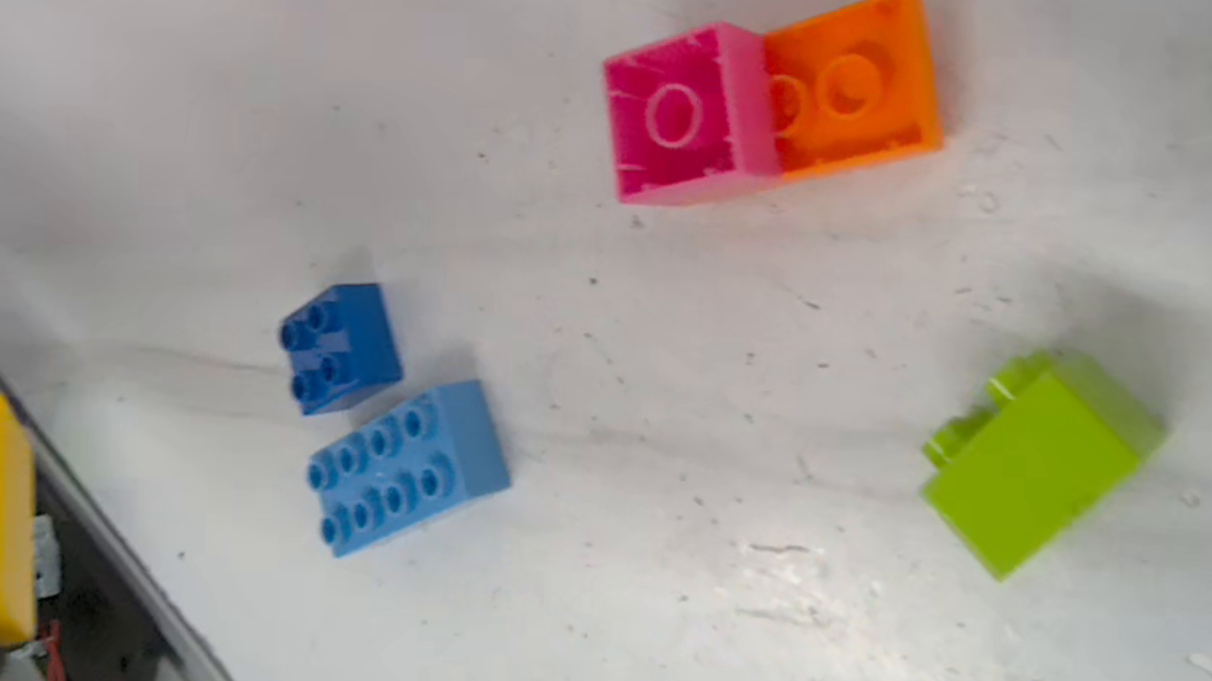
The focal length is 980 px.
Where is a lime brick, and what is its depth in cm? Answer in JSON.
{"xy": [1040, 458], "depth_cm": 16.6}
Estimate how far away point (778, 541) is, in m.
0.23
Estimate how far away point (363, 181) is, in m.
0.33
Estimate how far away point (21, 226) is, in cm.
49.9
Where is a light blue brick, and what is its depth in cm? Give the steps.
Location: (407, 486)
Edges: (382, 415), (427, 520)
Size in pixels = √((427 - 382)² + (520 - 415)²) = 114 px
Real size ≈ 3.1 cm
Depth = focal length · real size / size in pixels = 980 · 3.1 / 114 = 26.6 cm
